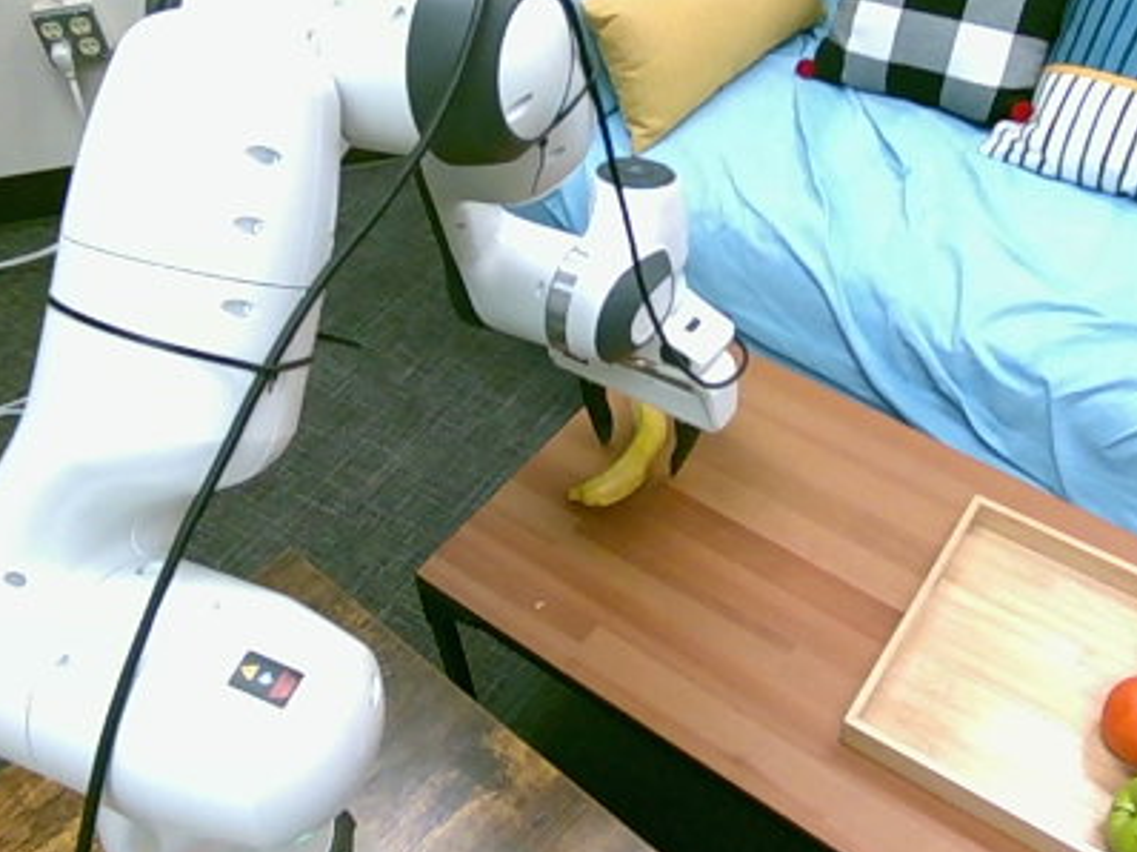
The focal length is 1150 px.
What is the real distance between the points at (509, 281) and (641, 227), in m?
0.12
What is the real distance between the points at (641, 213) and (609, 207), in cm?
2.7
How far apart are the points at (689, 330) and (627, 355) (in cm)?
12.5
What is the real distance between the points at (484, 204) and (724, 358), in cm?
34.8
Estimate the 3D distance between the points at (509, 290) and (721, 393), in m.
0.24
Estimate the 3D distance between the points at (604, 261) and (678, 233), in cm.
9.0
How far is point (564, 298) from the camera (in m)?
0.92
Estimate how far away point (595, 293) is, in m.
0.91
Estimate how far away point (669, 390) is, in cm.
109.4
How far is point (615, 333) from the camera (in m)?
0.92
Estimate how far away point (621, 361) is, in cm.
94.1
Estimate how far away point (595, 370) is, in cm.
113.6
